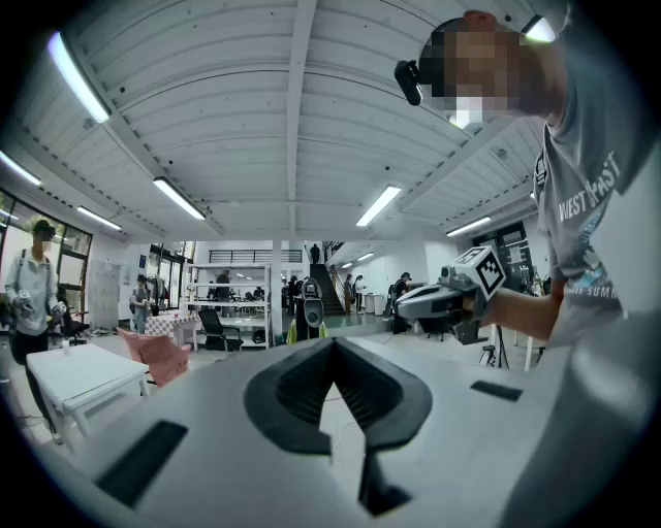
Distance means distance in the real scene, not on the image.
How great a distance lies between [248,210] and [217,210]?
2.087 feet

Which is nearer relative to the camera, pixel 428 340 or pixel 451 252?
pixel 428 340

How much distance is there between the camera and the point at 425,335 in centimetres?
313.0

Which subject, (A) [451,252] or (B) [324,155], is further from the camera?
(A) [451,252]

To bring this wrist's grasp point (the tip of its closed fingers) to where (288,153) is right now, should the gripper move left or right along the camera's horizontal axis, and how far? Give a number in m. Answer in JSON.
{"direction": "left", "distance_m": 0.453}

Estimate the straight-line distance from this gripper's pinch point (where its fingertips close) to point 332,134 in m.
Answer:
1.848

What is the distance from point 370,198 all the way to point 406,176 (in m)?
0.720

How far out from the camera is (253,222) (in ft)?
10.500

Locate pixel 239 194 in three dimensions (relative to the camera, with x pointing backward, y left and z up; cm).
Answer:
(-217.6, 149.5, 113.7)

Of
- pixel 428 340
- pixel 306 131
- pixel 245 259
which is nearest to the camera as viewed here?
pixel 306 131

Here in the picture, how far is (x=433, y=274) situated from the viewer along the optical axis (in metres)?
3.431

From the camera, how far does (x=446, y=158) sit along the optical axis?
1.513 m

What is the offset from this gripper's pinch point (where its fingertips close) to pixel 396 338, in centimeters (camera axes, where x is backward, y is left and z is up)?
(-310.4, -145.5, -164.4)

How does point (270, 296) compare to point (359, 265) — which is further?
point (359, 265)

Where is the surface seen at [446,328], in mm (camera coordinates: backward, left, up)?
(-232, -206, -115)

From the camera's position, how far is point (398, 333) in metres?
3.637

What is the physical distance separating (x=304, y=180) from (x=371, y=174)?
0.943 meters

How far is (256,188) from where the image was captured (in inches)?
82.43

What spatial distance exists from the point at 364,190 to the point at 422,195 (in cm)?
93.8

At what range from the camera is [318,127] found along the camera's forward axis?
4.043 ft

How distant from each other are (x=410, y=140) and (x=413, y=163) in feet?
1.280

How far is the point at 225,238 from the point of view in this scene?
3.349 m

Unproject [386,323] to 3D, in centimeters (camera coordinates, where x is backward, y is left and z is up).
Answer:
(-405.1, -152.5, -163.8)

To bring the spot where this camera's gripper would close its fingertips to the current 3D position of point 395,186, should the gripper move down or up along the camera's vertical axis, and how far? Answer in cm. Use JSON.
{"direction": "up", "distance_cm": 98.1}

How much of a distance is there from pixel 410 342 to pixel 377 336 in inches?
34.64

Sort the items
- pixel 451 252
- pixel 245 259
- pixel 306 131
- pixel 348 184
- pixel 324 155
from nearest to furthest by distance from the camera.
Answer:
pixel 306 131, pixel 324 155, pixel 348 184, pixel 451 252, pixel 245 259

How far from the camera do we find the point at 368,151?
1.546 m
